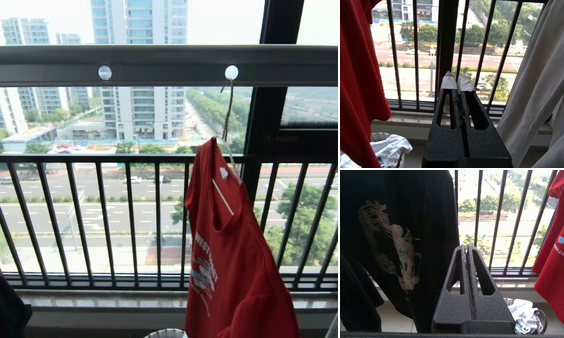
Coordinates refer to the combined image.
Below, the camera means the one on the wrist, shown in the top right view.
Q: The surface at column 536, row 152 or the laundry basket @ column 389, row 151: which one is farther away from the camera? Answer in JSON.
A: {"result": "surface at column 536, row 152"}
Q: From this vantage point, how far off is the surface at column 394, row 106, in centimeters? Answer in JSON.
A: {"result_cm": 120.2}
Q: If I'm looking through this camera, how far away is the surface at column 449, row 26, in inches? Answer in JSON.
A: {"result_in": 34.2}
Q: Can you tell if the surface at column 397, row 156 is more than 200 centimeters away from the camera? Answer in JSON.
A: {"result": false}
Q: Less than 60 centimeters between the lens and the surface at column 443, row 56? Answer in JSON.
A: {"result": false}
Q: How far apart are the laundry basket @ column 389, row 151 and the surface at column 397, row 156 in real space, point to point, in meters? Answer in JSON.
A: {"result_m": 0.062}
